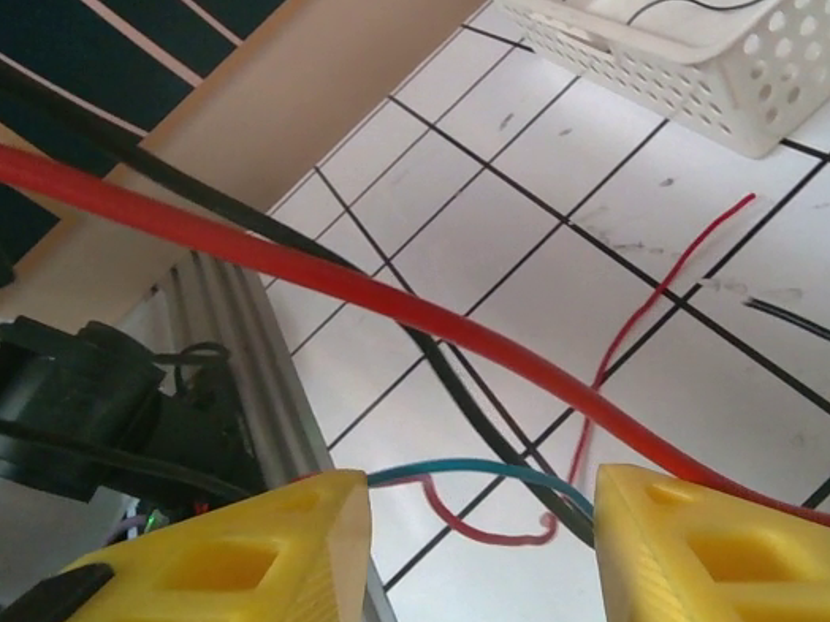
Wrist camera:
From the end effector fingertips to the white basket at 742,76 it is 25.0 centimeters.
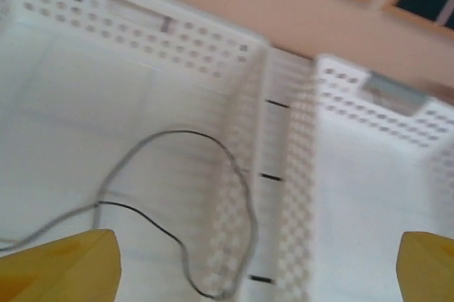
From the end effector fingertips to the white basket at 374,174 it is 37.6 centimeters.
